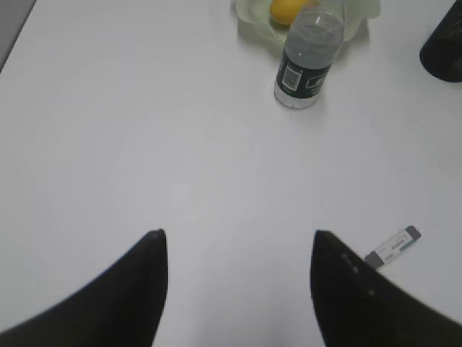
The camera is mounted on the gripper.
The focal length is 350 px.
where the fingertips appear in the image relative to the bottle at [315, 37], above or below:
below
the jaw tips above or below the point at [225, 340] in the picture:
above
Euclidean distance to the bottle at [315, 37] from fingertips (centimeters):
30
